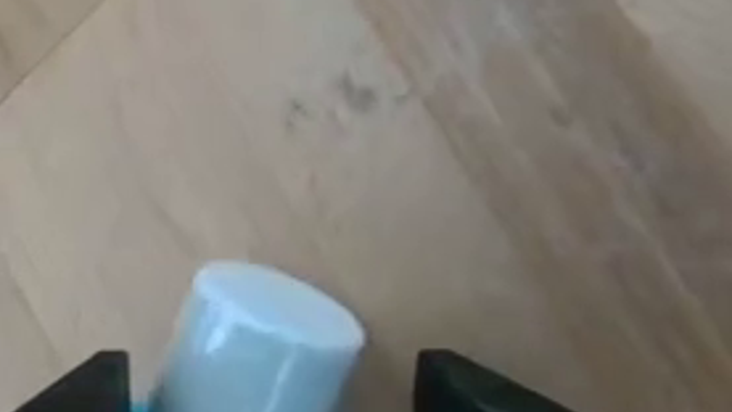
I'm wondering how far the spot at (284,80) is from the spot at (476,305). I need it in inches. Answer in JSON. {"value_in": 1.5}
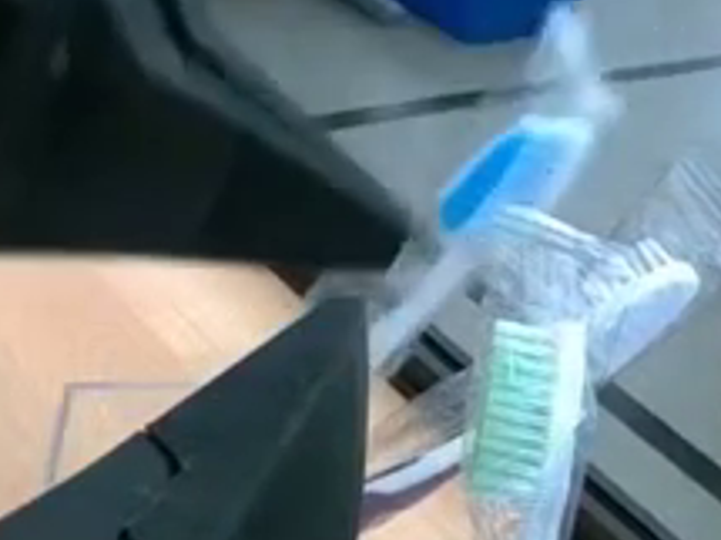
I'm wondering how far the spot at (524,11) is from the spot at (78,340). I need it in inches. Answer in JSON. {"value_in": 109.4}
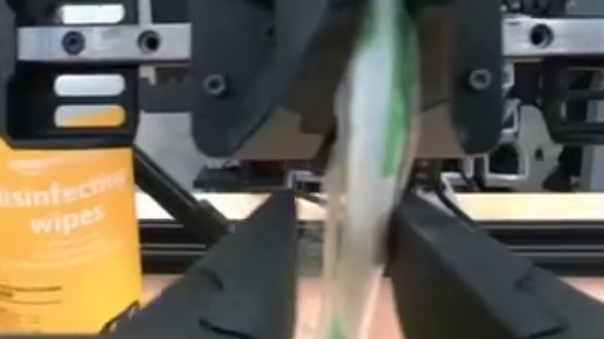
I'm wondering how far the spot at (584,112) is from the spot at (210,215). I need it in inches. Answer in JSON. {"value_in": 15.9}
